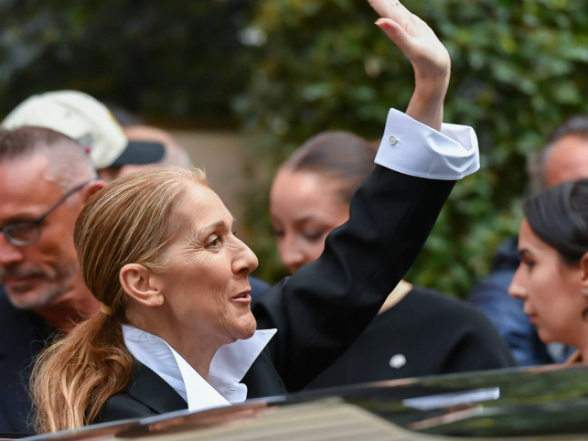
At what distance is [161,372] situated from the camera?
4238 millimetres

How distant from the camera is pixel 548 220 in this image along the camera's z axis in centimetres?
616

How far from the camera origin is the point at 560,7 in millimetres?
11034

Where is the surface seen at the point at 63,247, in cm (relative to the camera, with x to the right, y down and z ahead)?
(-66, 8, 618)

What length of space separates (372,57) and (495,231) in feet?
3.66

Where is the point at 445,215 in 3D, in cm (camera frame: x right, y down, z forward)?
(80, -3, 1133)

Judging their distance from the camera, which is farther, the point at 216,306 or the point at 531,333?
the point at 531,333

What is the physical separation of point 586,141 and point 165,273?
4407 millimetres

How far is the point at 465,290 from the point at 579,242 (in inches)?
213

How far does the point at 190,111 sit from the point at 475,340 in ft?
25.3

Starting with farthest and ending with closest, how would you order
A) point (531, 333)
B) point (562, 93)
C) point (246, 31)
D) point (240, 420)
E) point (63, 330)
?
point (246, 31)
point (562, 93)
point (531, 333)
point (63, 330)
point (240, 420)

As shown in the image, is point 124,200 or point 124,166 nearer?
point 124,200

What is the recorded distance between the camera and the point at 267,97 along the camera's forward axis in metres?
12.6

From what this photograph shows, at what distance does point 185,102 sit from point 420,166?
9338 millimetres

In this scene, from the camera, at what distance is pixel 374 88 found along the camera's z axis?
38.0ft

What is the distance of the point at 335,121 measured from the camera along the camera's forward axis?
11.9 meters

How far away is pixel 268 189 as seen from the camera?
12820 mm

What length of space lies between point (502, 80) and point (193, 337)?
275 inches

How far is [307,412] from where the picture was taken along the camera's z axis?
9.42 ft

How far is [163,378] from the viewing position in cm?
422

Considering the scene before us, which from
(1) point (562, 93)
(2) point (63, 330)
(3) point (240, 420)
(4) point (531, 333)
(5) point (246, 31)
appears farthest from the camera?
(5) point (246, 31)

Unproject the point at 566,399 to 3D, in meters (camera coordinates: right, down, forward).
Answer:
(0.35, 0.23, 2.76)

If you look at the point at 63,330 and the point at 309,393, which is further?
the point at 63,330
